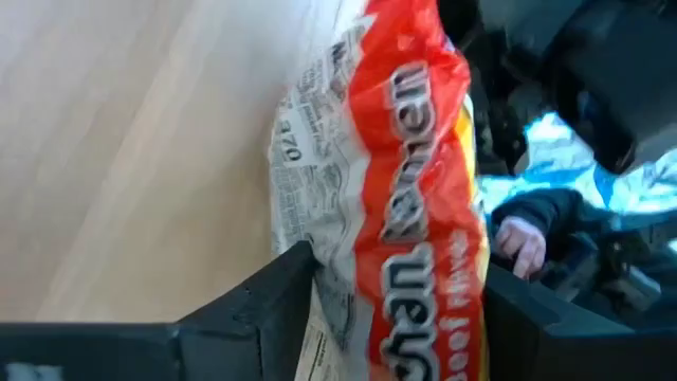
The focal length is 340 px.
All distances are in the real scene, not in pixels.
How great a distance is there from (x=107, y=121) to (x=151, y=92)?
0.018m

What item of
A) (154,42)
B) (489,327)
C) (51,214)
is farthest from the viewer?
(154,42)

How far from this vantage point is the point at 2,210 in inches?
3.39

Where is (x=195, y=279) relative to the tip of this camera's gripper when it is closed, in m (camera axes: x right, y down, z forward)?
(-0.066, 0.014, 0.020)

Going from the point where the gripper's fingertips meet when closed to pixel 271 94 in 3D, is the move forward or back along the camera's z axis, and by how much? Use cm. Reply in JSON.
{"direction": "forward", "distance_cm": 5.1}

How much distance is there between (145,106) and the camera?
114mm

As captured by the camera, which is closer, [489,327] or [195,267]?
[489,327]

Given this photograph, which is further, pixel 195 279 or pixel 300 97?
pixel 195 279

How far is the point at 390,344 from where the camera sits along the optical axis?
0.258 ft

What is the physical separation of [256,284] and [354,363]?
3.4 centimetres

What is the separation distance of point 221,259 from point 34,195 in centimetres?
6.5

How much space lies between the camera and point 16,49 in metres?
0.088

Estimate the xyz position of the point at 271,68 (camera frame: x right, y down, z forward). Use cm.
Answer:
(-3.3, -5.9, 16.0)

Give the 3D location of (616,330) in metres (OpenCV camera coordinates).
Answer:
(0.045, 0.022, 0.055)

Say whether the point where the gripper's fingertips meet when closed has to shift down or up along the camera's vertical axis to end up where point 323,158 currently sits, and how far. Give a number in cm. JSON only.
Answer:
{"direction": "up", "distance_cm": 2.9}

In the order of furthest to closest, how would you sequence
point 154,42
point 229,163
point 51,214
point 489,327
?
1. point 229,163
2. point 154,42
3. point 51,214
4. point 489,327

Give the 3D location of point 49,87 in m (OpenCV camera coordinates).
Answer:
(-0.081, -0.029, 0.094)

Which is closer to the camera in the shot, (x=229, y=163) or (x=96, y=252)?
(x=96, y=252)

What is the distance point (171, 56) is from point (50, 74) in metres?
0.038

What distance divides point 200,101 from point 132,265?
0.064 m

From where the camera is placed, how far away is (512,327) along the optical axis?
0.215 feet

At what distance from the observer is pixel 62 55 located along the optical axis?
0.315 feet

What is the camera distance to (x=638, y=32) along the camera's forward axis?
0.430 ft

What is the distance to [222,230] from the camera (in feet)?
0.458

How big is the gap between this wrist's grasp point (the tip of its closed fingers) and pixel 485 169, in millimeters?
136

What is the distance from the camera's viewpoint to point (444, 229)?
0.073 m
